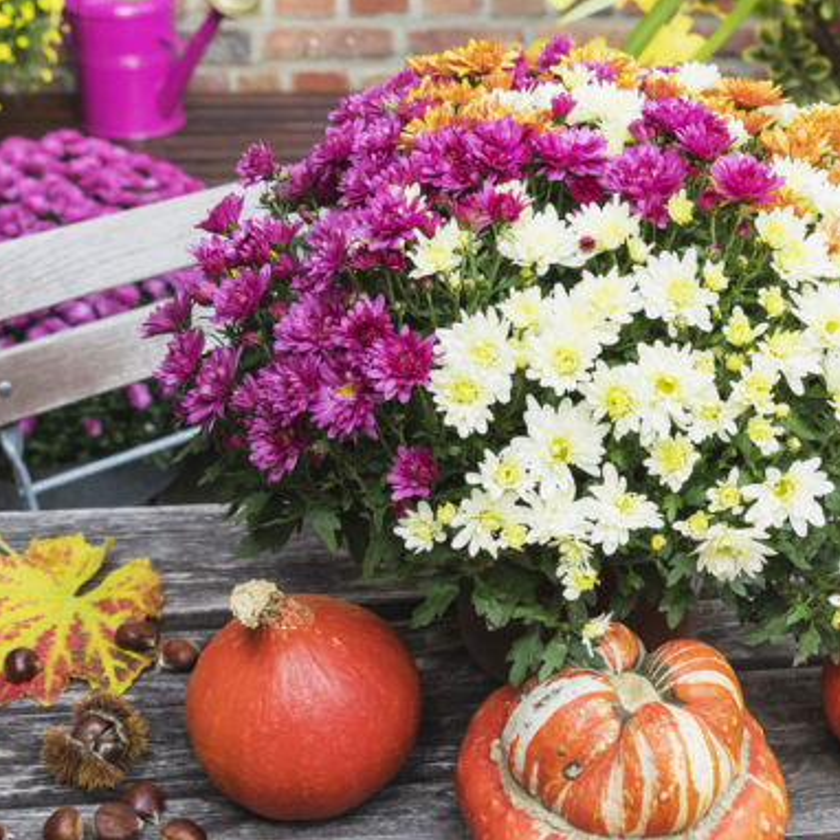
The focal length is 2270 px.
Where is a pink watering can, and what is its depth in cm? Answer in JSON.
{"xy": [141, 45], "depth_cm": 303.6}
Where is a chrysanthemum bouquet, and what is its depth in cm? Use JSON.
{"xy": [592, 344], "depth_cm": 146.0}
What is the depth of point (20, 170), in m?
2.577
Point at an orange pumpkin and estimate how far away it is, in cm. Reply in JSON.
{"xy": [621, 790], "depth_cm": 146.4}
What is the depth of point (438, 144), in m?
1.515
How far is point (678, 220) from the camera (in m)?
1.500
